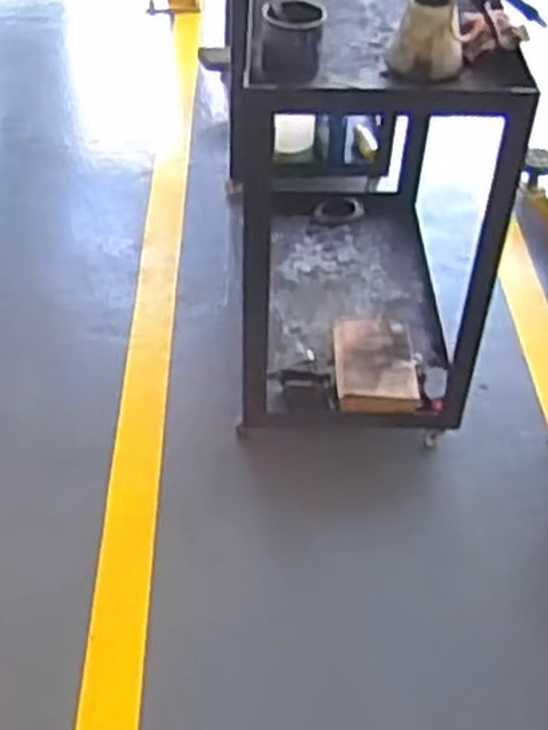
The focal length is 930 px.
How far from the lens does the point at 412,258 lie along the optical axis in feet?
7.69

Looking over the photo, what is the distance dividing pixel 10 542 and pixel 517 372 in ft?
3.77

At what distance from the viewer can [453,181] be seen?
2388mm

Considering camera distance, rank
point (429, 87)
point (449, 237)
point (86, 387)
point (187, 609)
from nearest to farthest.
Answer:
point (429, 87) → point (187, 609) → point (86, 387) → point (449, 237)

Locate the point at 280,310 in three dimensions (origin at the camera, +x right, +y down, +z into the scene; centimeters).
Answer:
(1.4, -13.2, 224.5)

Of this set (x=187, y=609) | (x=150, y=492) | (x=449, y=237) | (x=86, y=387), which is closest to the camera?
(x=187, y=609)

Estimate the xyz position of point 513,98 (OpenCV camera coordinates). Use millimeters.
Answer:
(373, -415, 1434)

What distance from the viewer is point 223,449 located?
2.03m

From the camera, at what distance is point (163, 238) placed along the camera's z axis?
247.8 cm

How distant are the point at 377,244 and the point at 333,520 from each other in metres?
0.83

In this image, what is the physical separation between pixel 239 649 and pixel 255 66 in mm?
982

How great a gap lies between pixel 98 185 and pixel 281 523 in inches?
49.41

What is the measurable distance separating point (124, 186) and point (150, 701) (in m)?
1.51

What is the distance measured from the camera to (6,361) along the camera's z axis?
227.6 cm

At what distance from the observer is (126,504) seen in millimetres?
1900

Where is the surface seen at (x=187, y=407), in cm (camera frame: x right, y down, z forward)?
(-19.6, 9.4, 210.9)

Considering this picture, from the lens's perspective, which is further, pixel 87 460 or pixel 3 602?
pixel 87 460

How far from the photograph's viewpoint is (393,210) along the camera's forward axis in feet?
8.15

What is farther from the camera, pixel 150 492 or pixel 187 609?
pixel 150 492

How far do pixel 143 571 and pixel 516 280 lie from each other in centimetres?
130.3

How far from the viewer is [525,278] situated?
2.48 meters

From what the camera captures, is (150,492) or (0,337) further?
(0,337)

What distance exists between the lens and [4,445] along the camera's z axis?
206.5 centimetres
